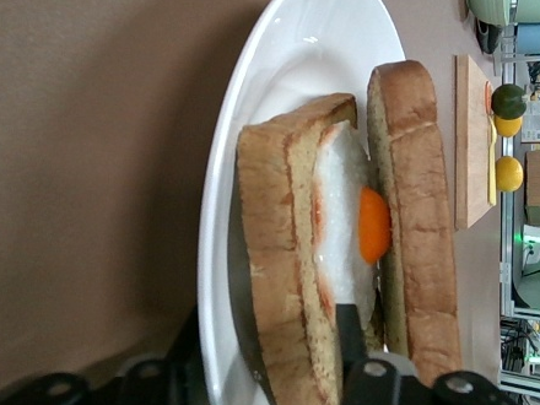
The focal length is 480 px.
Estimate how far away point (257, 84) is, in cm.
16.4
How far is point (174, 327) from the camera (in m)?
0.158
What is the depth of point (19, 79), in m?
0.111
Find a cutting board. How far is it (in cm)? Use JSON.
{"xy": [471, 120], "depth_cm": 67.8}
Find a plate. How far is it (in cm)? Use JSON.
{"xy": [317, 43], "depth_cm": 21.4}
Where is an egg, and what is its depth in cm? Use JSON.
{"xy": [349, 211], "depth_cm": 19.3}
